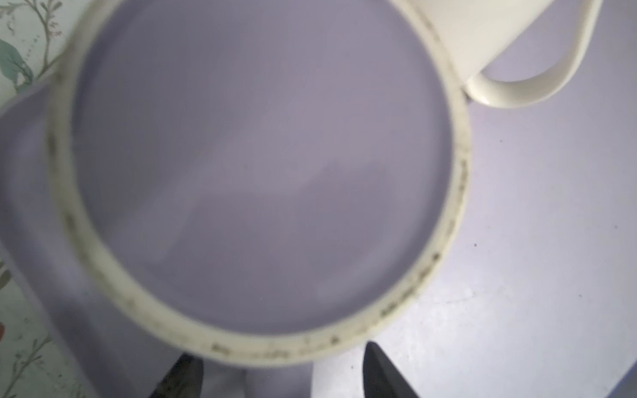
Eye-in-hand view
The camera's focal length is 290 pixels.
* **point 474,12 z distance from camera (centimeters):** 8
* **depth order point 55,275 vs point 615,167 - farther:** point 615,167
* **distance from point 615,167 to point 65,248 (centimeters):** 28
